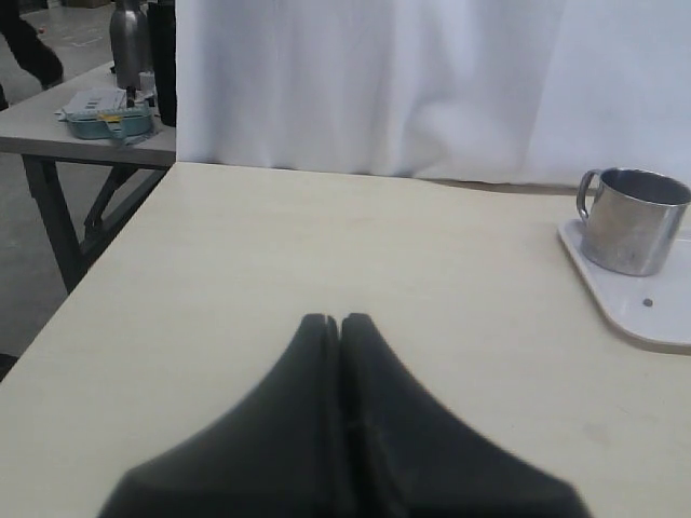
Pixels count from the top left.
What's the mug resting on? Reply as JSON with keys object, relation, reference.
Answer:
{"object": "metal mug", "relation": "on", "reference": "white tray"}
Need the farther of the side table seen at (43,121) and pixel (366,304) from the camera. Answer in JSON.
Answer:
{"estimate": "side table seen at (43,121)"}
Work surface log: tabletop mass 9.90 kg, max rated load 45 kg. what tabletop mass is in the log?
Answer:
The logged tabletop mass is 9.90 kg.
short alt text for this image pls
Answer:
Gripper over table with metal mug
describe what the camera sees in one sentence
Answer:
A dark two-fingered gripper points out over a mostly empty pale tabletop with a shiny metal mug on a white tray at the right, a white curtain behind, and another table with assorted items at the back left.
From where this photo was taken, how far away is pixel (592,385)? Give it in cm. Answer in JSON.
Answer:
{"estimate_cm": 40.0}
Pixel (320,376) is how far from the camera? Give it in cm. Answer in JSON.
Answer:
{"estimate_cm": 8.7}
